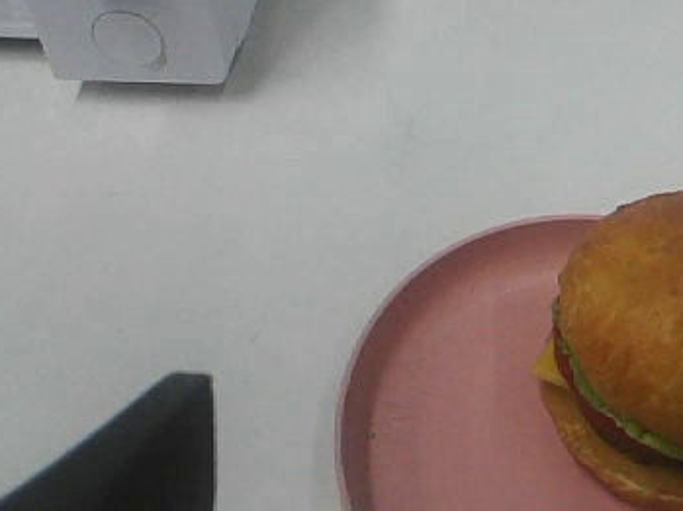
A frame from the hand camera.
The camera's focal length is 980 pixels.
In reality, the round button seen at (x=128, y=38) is 3.6 cm wide.
